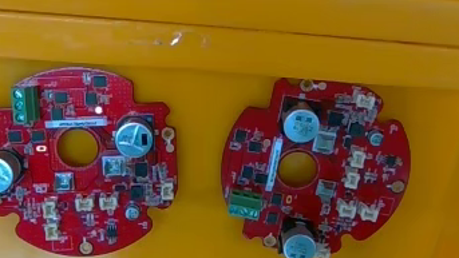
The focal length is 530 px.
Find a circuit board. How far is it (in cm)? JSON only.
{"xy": [111, 199], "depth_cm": 24.9}
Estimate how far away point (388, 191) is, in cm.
25.9
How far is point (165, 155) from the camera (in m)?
0.25
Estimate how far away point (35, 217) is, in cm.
25.2
